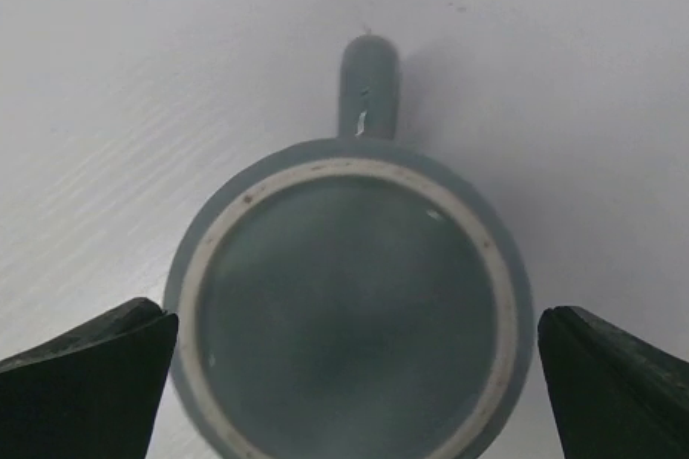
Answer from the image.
> Tell the distance of the fingers tips to the round grey mug @ [346, 287].
Around 2.6 centimeters to the round grey mug @ [346, 287].
